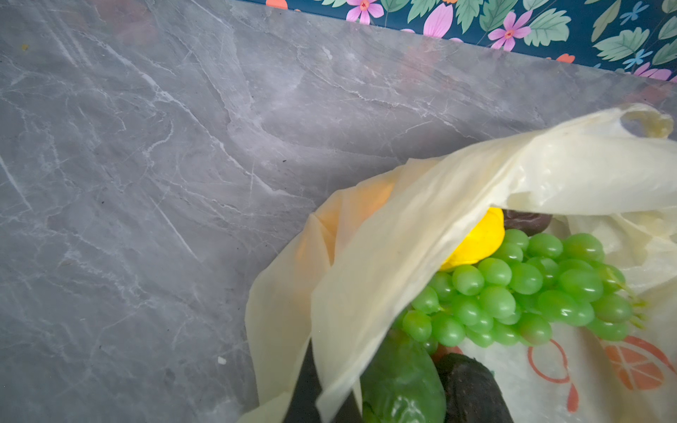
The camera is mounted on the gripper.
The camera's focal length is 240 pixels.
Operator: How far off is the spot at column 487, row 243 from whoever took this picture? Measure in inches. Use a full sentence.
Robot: The spot at column 487, row 243 is at a depth of 6.2 inches.
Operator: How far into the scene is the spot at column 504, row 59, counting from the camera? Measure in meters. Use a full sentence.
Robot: From the lens, the spot at column 504, row 59 is about 0.371 meters away.
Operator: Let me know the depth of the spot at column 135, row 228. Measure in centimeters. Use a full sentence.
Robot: Relative to the camera, the spot at column 135, row 228 sits at a depth of 17.8 centimeters.
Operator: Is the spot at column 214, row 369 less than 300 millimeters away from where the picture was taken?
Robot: Yes.
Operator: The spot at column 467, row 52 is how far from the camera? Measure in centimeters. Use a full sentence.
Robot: From where the picture was taken, the spot at column 467, row 52 is about 35.9 centimeters away.
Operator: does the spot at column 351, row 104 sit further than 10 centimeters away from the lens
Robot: Yes.
